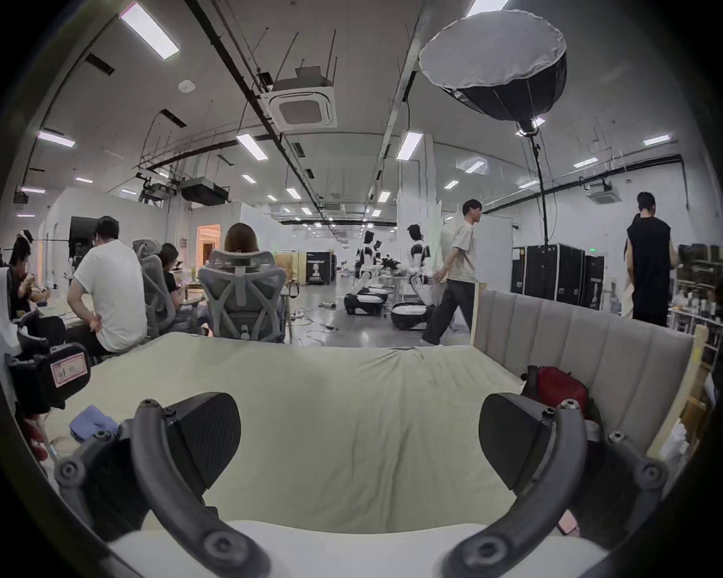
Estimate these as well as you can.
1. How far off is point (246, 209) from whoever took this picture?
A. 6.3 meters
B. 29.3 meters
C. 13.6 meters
A
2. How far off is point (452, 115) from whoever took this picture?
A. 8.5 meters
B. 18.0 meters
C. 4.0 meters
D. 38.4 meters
C
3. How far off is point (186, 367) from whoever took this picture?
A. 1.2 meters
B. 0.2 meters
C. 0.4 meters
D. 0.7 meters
D
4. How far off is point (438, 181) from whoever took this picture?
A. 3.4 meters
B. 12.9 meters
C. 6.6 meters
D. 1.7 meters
C
